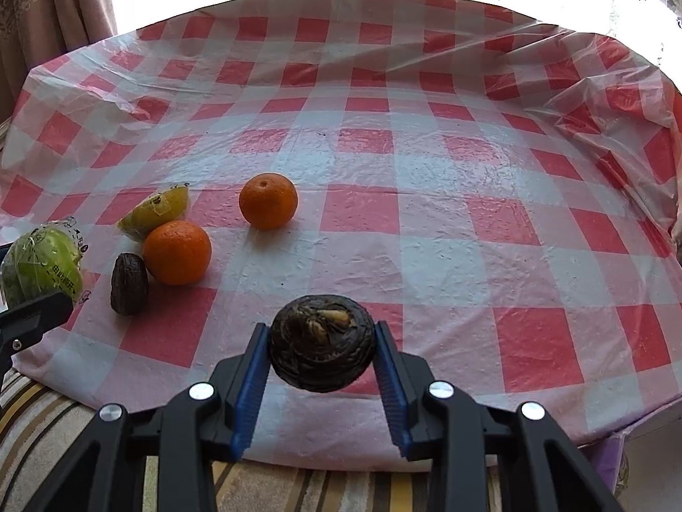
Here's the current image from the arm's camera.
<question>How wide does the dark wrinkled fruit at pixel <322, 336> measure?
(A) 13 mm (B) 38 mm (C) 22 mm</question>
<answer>(B) 38 mm</answer>
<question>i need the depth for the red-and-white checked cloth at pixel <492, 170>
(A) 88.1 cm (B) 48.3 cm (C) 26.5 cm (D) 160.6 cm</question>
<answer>(C) 26.5 cm</answer>
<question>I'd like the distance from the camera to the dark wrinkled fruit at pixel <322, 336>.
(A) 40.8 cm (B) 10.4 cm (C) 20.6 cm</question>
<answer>(B) 10.4 cm</answer>
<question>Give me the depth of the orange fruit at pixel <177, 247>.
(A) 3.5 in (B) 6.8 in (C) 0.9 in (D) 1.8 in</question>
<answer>(B) 6.8 in</answer>
